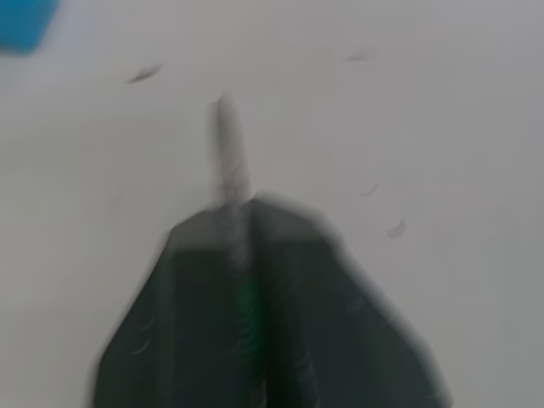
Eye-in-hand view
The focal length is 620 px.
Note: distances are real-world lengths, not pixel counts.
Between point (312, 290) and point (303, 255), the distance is 0.2 in.
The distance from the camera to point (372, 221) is 5.6 in.
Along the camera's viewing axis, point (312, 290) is 2.8 in out.
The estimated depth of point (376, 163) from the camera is 6.0 in.
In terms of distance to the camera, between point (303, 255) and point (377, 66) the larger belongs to point (377, 66).
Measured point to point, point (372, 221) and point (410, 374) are 3.0 in apart.
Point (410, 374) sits 2.7 in from the camera.
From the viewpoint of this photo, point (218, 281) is 2.9 in away.
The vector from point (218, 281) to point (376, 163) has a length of 3.5 in.
